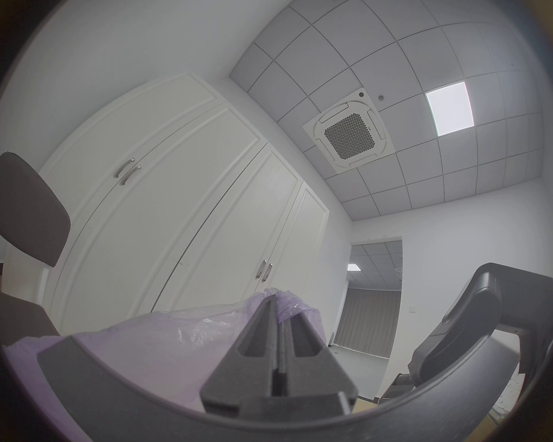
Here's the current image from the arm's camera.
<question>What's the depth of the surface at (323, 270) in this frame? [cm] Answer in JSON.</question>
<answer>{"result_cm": 207}</answer>
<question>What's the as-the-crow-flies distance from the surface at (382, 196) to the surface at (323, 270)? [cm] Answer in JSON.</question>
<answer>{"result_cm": 157}</answer>
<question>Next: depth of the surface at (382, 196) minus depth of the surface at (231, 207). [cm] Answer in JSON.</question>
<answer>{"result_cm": 144}</answer>
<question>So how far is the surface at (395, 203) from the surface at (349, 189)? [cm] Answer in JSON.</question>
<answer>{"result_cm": 84}</answer>
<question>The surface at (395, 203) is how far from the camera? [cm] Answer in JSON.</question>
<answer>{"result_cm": 215}</answer>
